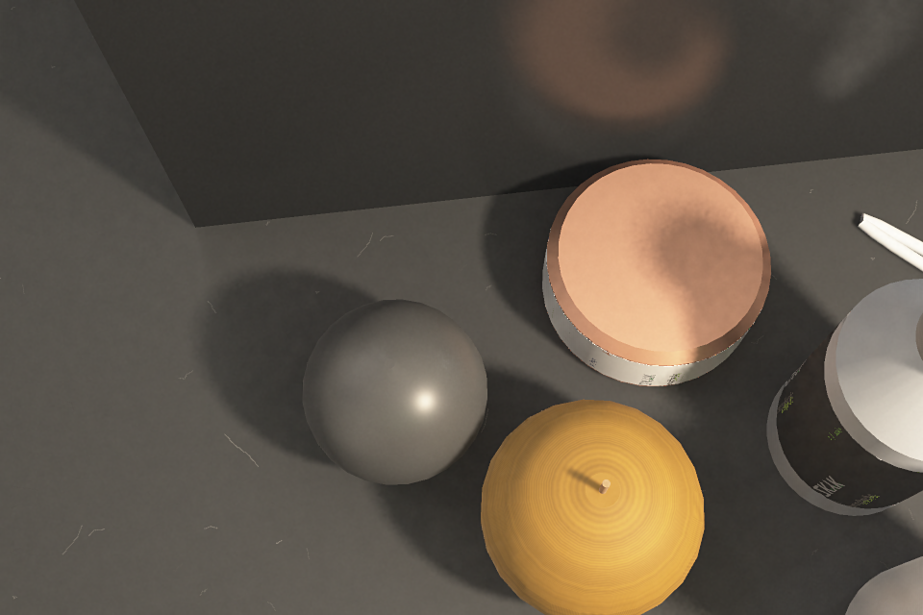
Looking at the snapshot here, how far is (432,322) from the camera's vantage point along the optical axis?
394 millimetres

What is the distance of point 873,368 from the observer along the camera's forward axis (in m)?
0.346

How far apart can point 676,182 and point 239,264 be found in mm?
178

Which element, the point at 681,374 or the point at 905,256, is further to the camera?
the point at 905,256

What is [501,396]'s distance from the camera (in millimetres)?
445

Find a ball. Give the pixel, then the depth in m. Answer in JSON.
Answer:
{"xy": [394, 392], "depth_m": 0.378}

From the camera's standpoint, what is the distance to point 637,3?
359mm

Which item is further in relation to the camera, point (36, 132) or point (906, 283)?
point (36, 132)

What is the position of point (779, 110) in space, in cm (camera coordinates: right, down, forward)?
(12.2, -7.5, 43.6)

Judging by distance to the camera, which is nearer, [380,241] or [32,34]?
[380,241]

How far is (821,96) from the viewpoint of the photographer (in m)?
0.429

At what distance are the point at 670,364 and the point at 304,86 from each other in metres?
0.164

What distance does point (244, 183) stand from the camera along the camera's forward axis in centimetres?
44.0

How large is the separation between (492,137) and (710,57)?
8.6 centimetres

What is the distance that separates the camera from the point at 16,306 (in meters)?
0.459

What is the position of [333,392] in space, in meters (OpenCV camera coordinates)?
(-0.043, 0.029, 0.384)

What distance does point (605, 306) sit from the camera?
0.421 meters

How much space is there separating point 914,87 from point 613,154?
0.116m
